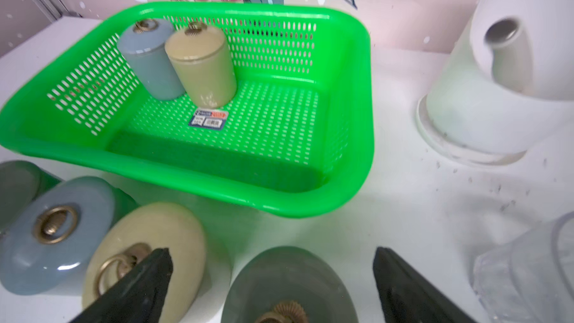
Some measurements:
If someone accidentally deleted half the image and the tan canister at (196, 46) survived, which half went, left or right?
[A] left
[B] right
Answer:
B
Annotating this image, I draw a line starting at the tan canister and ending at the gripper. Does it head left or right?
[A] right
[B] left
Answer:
A
